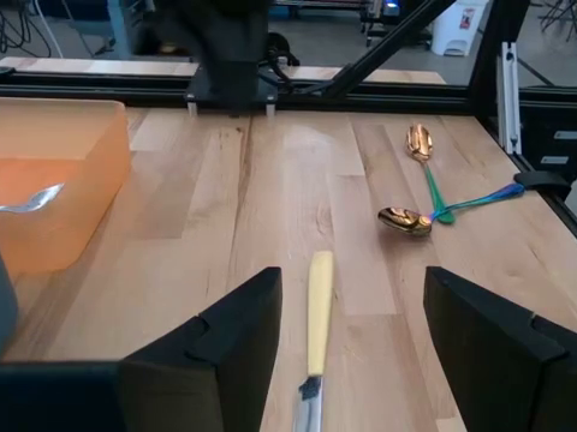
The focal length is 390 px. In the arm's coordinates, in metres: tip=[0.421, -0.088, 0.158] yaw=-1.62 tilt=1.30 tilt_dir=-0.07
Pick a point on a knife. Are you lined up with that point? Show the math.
Knife: pixel (319, 315)
Going straight down, the gripper lands: below the image
Offset right in the image ≈ 0.000 m
Offset up in the image ≈ 0.115 m
Image right, in the arm's axes = (cos(yaw), sin(yaw)) = (cos(-1.62), sin(-1.62)) = (-0.049, -0.999)
Image up, in the arm's axes = (-sin(yaw), cos(yaw)) = (0.999, -0.049)
Move = offset right × image right + offset up × image up = 0.000 × (-0.049, -0.999) + 0.115 × (0.999, -0.049) = (0.115, -0.006) m
New position = tip + move = (0.421, -0.088) + (0.115, -0.006) = (0.536, -0.094) m
Distance to move = √(0.115² + (-0.006)²) = 0.115 m
Lined up (within 0.02 m)? 0.115 ≥ 0.02, so no
